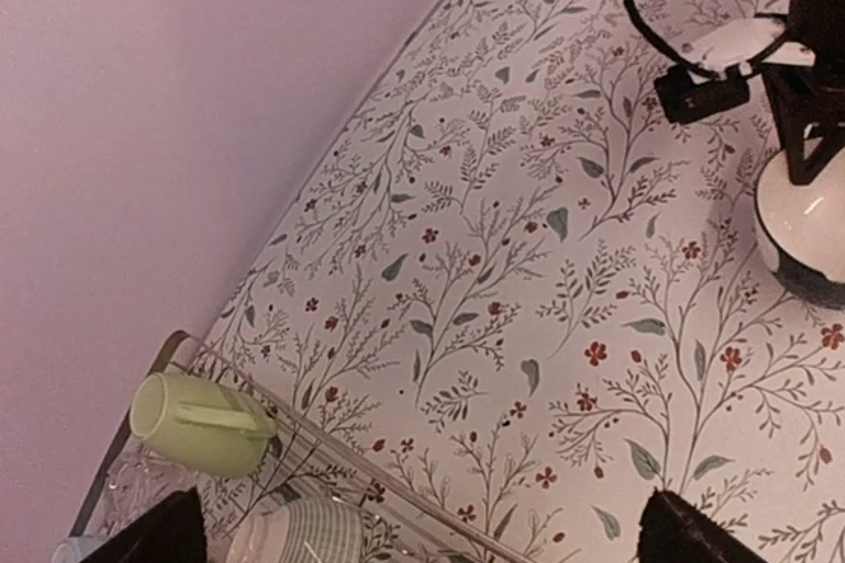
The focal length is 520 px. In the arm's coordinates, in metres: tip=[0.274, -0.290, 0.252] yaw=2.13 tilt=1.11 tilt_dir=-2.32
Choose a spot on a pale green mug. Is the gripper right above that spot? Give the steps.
Pale green mug: pixel (196, 426)
Spot straight below the gripper: (609, 548)
Error right in the image ≈ -0.276 m
Error up in the image ≈ 0.092 m
Image right, in the arm's axes = (cos(yaw), sin(yaw)) = (cos(2.13), sin(2.13)) = (-0.531, 0.848)
Image up, in the arm's axes = (-sin(yaw), cos(yaw)) = (-0.848, -0.531)
Move = error right × image right + error up × image up = -0.276 × (-0.531, 0.848) + 0.092 × (-0.848, -0.531) = (0.069, -0.283) m
Goal = tip + move = (0.274, -0.290) + (0.069, -0.283) = (0.343, -0.573) m
Distance to move = √(0.069² + (-0.283)²) = 0.291 m
Lined up (within 0.02 m)? 0.291 ≥ 0.02, so no
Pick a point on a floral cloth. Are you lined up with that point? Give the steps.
Floral cloth: pixel (547, 303)
Spot straight below the gripper: (609, 548)
Error right in the image ≈ -0.023 m
Error up in the image ≈ 0.186 m
Image right, in the arm's axes = (cos(yaw), sin(yaw)) = (cos(2.13), sin(2.13)) = (-0.531, 0.848)
Image up, in the arm's axes = (-sin(yaw), cos(yaw)) = (-0.848, -0.531)
Move = error right × image right + error up × image up = -0.023 × (-0.531, 0.848) + 0.186 × (-0.848, -0.531) = (-0.146, -0.118) m
Goal = tip + move = (0.274, -0.290) + (-0.146, -0.118) = (0.128, -0.408) m
Distance to move = √((-0.146)² + (-0.118)²) = 0.188 m
Lined up (within 0.02 m)? 0.188 ≥ 0.02, so no
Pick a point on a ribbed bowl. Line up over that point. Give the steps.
Ribbed bowl: pixel (302, 559)
Spot straight below the gripper: (609, 548)
Error right in the image ≈ -0.156 m
Error up in the image ≈ -0.003 m
Image right, in the arm's axes = (cos(yaw), sin(yaw)) = (cos(2.13), sin(2.13)) = (-0.531, 0.848)
Image up, in the arm's axes = (-sin(yaw), cos(yaw)) = (-0.848, -0.531)
Move = error right × image right + error up × image up = -0.156 × (-0.531, 0.848) + (-0.003) × (-0.848, -0.531) = (0.085, -0.131) m
Goal = tip + move = (0.274, -0.290) + (0.085, -0.131) = (0.359, -0.421) m
Distance to move = √(0.085² + (-0.131)²) = 0.156 m
Lined up before the move (within 0.02 m)? 0.156 ≥ 0.02, so no
